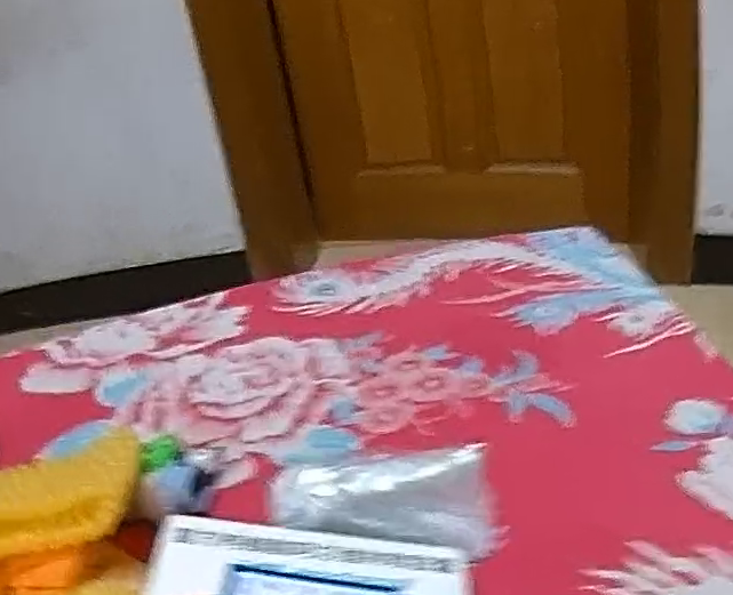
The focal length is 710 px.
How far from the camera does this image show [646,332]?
12.82 inches

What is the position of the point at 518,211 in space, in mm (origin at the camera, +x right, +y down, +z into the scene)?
(365, -220, 1702)

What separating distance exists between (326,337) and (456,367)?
0.074m

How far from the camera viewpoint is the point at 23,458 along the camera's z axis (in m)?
0.313

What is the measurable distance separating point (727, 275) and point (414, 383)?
138.8 centimetres

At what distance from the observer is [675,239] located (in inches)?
56.65

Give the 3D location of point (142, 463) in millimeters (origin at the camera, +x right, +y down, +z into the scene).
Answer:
(-87, 61, 258)

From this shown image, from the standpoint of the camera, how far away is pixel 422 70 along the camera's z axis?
160.4 cm

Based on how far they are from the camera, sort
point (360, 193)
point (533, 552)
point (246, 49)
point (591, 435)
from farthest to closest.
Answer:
1. point (360, 193)
2. point (246, 49)
3. point (591, 435)
4. point (533, 552)

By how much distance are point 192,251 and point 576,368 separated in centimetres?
140.4

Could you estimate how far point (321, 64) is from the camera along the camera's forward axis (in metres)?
1.634

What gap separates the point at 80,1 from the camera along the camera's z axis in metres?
1.329

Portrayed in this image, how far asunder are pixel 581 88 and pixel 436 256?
50.55 inches

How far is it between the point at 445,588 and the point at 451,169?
1578mm

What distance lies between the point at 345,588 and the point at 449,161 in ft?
5.204

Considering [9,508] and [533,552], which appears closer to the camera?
[9,508]

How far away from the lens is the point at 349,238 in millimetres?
1831

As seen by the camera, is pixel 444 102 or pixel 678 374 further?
pixel 444 102

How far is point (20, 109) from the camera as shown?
1.455m

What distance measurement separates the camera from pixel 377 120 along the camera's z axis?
1.685m

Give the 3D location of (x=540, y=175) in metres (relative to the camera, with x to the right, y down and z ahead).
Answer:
(0.407, -0.307, 1.650)

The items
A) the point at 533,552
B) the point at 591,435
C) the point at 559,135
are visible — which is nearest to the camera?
the point at 533,552
